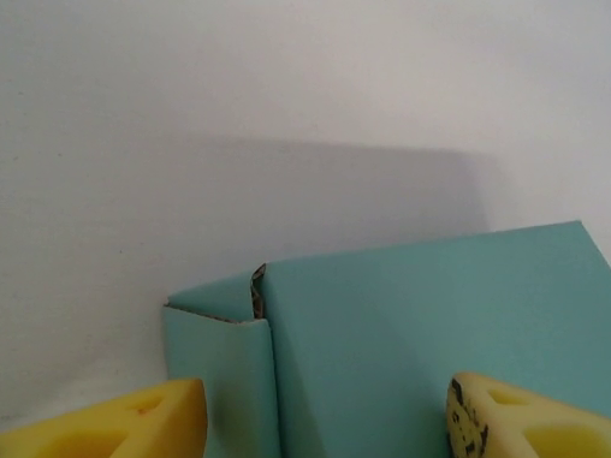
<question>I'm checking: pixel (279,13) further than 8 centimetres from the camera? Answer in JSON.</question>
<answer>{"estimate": true}</answer>
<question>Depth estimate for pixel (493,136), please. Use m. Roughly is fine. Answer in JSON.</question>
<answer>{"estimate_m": 0.21}</answer>
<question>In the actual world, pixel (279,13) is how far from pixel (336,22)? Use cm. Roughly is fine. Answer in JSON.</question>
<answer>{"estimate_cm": 2}</answer>
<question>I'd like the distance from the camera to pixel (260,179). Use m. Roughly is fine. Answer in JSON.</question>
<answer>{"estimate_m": 0.13}</answer>
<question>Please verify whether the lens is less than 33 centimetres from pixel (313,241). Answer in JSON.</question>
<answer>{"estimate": true}</answer>
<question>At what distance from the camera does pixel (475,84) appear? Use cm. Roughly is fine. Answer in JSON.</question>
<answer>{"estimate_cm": 20}</answer>
